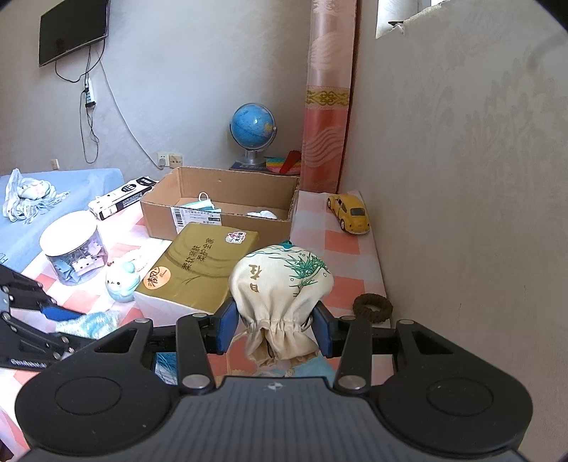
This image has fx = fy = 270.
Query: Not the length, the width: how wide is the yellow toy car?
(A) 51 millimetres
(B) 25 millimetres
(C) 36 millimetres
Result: A
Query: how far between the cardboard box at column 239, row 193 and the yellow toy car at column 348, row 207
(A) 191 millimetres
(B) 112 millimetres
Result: A
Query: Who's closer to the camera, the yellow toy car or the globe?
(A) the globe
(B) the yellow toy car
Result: B
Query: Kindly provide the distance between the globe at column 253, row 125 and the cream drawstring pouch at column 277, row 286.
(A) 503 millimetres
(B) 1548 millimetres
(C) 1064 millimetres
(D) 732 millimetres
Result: C
